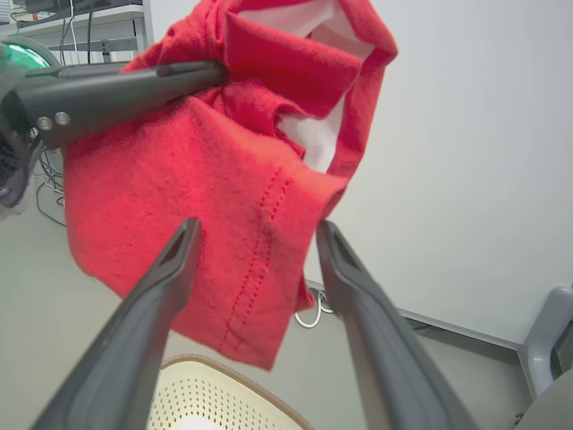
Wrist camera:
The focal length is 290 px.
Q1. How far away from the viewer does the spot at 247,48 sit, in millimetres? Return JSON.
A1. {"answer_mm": 106}

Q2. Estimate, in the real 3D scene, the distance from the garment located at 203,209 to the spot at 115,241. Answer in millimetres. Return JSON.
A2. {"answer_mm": 44}

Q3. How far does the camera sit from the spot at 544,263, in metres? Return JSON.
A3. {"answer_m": 0.564}

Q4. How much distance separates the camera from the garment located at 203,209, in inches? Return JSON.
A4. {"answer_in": 4.0}

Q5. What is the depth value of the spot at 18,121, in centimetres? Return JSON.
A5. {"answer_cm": 9.0}

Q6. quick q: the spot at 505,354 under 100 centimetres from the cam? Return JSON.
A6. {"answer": true}

